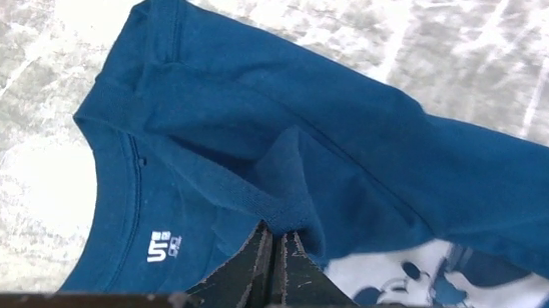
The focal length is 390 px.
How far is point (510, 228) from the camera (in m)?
0.268
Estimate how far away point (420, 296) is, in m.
0.284
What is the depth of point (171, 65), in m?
0.218
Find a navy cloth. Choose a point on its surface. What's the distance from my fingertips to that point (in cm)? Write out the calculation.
Where the fingertips would meet: pixel (278, 231), depth ≈ 14.9 cm
Navy cloth: pixel (218, 126), depth ≈ 23.2 cm
Forward = object depth - fingertip depth = 23.2 - 14.9 = 8.3 cm
Right of the fingertips ≈ -3.9 cm
Down from the fingertips ≈ -5.2 cm
Straight-line distance = √(forward² + right² + down²) = √(8.3² + (-3.9)² + (-5.2)²) = 10.5 cm
